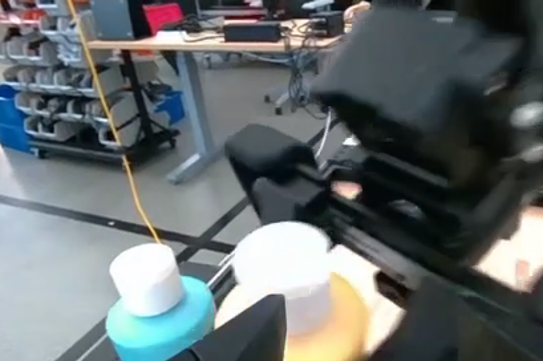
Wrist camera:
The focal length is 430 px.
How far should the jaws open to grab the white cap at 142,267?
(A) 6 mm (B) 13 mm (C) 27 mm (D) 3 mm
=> (C)
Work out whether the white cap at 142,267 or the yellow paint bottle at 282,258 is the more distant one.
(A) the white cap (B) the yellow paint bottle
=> (A)
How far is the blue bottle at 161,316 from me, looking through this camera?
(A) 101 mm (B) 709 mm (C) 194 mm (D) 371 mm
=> (C)
